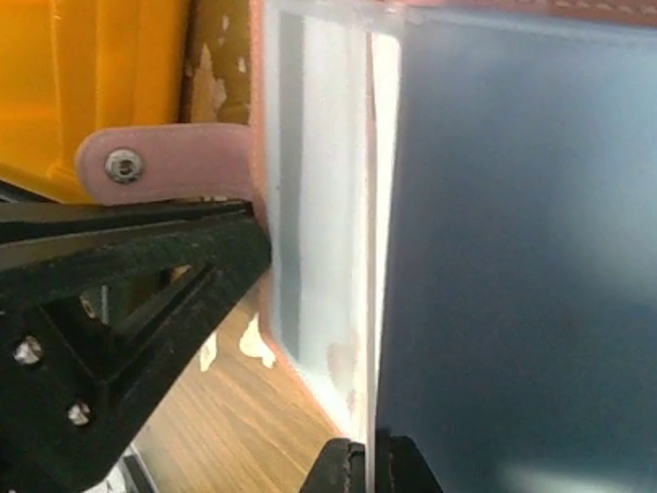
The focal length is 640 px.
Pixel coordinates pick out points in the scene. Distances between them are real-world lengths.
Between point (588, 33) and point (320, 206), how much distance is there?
0.239ft

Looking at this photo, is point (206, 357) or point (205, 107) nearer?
point (205, 107)

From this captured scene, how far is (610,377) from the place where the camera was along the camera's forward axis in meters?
0.080

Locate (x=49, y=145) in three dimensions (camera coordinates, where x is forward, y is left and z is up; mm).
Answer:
(247, 106, 38)

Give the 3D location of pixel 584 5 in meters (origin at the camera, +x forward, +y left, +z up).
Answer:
(0.078, -0.032, 0.030)

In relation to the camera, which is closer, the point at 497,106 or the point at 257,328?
the point at 497,106

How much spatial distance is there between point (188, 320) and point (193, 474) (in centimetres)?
19.4

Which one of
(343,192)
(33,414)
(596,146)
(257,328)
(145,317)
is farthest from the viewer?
(257,328)

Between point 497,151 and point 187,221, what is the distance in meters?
0.101

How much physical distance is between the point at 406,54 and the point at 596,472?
6.9 centimetres

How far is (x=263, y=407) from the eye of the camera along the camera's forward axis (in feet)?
0.704

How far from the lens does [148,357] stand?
16.7 centimetres

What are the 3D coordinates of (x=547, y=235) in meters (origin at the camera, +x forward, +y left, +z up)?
(0.085, -0.030, 0.001)

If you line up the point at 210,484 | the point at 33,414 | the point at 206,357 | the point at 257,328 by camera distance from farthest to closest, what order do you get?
the point at 210,484, the point at 206,357, the point at 257,328, the point at 33,414

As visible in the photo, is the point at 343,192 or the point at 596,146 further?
the point at 343,192

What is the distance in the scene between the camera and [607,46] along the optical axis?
2.84 inches

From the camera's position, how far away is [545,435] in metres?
0.090

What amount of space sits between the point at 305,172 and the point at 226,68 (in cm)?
7.7

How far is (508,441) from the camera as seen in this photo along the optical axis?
0.315 ft

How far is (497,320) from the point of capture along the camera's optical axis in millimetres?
95

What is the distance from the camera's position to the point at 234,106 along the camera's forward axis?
199 millimetres

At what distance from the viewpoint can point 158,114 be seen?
236mm
